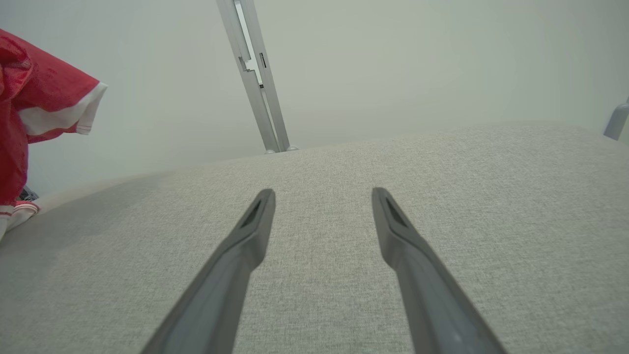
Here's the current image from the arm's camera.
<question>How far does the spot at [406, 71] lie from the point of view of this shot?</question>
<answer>59.6 centimeters</answer>
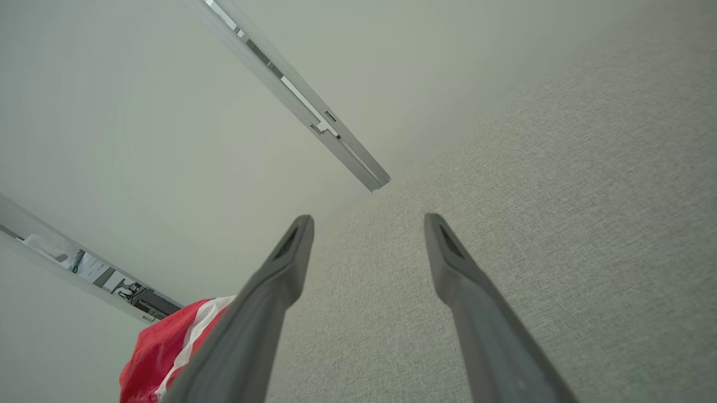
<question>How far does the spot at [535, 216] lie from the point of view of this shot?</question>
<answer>23.0 centimeters</answer>
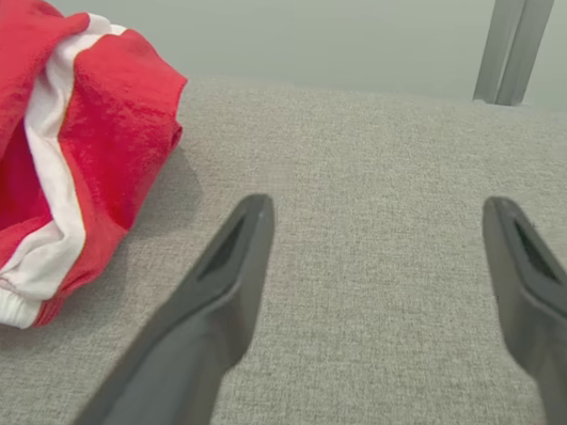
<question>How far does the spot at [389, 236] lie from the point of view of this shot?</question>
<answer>27.7 centimeters</answer>
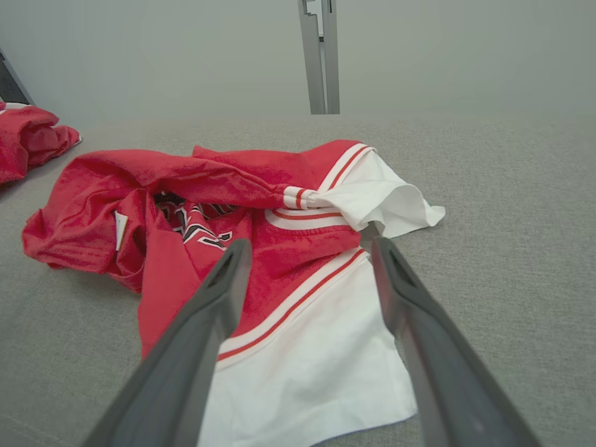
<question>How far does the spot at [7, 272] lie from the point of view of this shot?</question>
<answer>30.1 centimeters</answer>
